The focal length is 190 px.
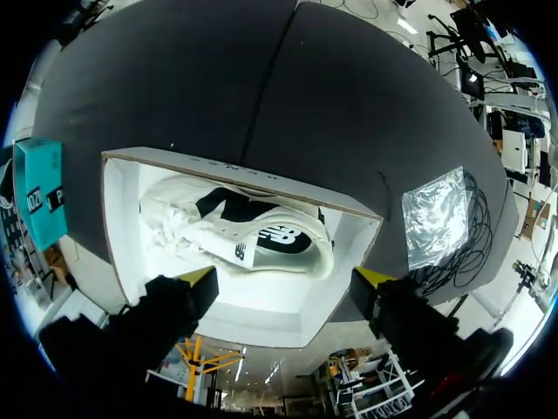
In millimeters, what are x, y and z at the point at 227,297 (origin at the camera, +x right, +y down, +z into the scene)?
(-115, 193, 342)

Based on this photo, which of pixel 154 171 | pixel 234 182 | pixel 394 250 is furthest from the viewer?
pixel 394 250

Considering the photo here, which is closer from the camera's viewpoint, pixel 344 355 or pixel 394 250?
pixel 394 250

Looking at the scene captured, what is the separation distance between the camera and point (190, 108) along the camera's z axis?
0.234 metres

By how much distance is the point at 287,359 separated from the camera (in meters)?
1.768

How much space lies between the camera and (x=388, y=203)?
0.308 meters

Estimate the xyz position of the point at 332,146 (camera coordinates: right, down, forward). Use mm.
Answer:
(80, -93, 270)

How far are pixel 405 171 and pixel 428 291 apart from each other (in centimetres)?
44.0

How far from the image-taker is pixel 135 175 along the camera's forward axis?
24.0 cm

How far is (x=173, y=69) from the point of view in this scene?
0.674ft

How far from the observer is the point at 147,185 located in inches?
10.17

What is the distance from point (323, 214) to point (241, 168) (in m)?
0.148

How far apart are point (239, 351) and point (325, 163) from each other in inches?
90.53

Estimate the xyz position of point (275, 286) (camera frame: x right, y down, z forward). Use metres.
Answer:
(-0.013, 0.161, 0.341)

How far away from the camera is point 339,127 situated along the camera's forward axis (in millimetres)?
261

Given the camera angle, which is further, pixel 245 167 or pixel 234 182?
pixel 245 167

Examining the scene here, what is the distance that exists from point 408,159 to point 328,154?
0.171 meters

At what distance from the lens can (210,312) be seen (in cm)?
31.2

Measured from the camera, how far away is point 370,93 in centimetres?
24.5

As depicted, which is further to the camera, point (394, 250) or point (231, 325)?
point (394, 250)

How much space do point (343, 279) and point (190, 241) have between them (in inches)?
8.52

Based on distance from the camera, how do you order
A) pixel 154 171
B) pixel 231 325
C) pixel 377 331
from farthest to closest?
1. pixel 231 325
2. pixel 154 171
3. pixel 377 331

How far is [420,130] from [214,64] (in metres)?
0.398
